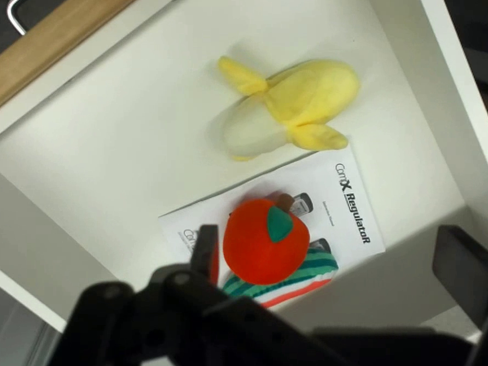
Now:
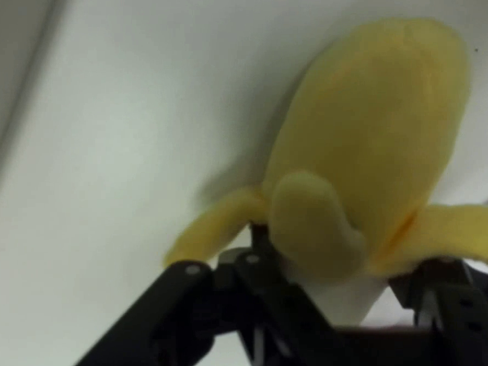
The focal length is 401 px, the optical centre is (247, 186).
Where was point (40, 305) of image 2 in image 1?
[105, 113]
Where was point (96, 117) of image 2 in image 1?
[191, 26]
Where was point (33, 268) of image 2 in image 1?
[115, 89]
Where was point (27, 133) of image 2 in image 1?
[156, 19]
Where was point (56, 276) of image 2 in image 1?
[124, 99]
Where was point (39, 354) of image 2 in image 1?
[84, 145]
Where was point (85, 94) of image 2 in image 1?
[192, 14]
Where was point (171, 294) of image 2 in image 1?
on the gripper
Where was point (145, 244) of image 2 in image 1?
[179, 99]
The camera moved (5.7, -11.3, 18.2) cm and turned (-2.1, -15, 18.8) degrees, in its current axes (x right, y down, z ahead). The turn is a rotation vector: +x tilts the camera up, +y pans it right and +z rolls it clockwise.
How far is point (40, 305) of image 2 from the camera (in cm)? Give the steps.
Same point in image 1: (105, 113)
Lens distortion: small
Corrected for the turn = (105, 113) rotated by (2.1, 15, -18.8) degrees = (196, 133)
Shift in y = 133 - 305 = -172 px
Pixels from centre = 133 - 186 = -53 px
Depth = (focal length × move down - pixels from centre × move ahead) / shift = (401 × (-11.3) - (-53) × 18.2) / (-172) = (-4531.3 - (-964.6)) / (-172) = -3566.7 / (-172) = 20.7 cm
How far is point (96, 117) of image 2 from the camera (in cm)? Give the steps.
Same point in image 1: (191, 26)
Lens distortion: small
Corrected for the turn = (191, 26) rotated by (2.1, 15, -18.8) degrees = (244, 22)
Shift in x = 244 - 96 = 148 px
Pixels from centre = 244 - 247 = -3 px
Depth = (focal length × move right - pixels from centre × move ahead) / shift = (401 × 5.7 - (-3) × 18.2) / 148 = (2285.7 - (-54.6)) / 148 = 2340.3 / 148 = 15.8 cm
